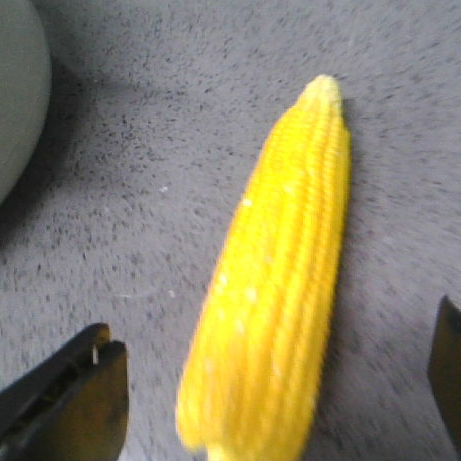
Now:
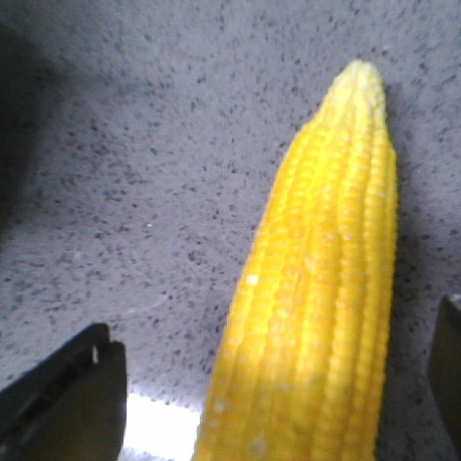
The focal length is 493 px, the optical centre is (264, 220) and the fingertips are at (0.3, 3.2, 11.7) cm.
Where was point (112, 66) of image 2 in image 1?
[140, 79]
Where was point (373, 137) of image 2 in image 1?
[332, 117]
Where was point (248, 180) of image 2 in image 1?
[241, 159]
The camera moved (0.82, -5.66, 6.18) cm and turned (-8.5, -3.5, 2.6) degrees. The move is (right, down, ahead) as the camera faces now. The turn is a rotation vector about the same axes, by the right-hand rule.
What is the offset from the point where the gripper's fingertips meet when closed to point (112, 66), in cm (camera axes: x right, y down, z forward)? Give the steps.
Match in image 1: (140, 79)
Lens distortion: small
With the camera's turn undone = (140, 79) rotated by (8.5, 3.5, -2.6) degrees = (158, 4)
Shift in y = 4 - 66 = -62 px
Pixels from centre = 4 - 220 = -216 px
Depth = (focal length · move down - pixels from centre · move ahead) / shift = (493 · (-5.66) - (-216) · 6.18) / (-62) = (-2790.38 - (-1334.88)) / (-62) = -1455.5 / (-62) = 23.5 cm
Right of the camera = (x - centre x) · depth / focal length = (112 - 264) · 23.5 / 493 = -7.2 cm
Down from the camera = (y - centre y) · depth / focal length = (66 - 220) · 23.5 / 493 = -7.3 cm
Offset = (right, down, depth) - fingertips = (-7.2, -7.3, 23.5) - (0.3, 3.2, 11.7) = (-7.5, -10.5, 11.8) cm
Would the fingertips close on that exact spot? no
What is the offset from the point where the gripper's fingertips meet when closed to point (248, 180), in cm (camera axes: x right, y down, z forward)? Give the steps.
Match in image 1: (241, 159)
Lens distortion: small
With the camera's turn undone = (241, 159) rotated by (8.5, 3.5, -2.6) degrees = (266, 83)
Shift in y = 83 - 180 = -97 px
Pixels from centre = 83 - 220 = -137 px
Depth = (focal length · move down - pixels from centre · move ahead) / shift = (493 · (-5.66) - (-137) · 6.18) / (-97) = (-2790.38 - (-846.66)) / (-97) = -1943.72 / (-97) = 20.0 cm
Right of the camera = (x - centre x) · depth / focal length = (248 - 264) · 20.0 / 493 = -0.6 cm
Down from the camera = (y - centre y) · depth / focal length = (180 - 220) · 20.0 / 493 = -1.6 cm
Offset = (right, down, depth) - fingertips = (-0.6, -1.6, 20.0) - (0.3, 3.2, 11.7) = (-0.9, -4.8, 8.3) cm
Would the fingertips close on that exact spot? no
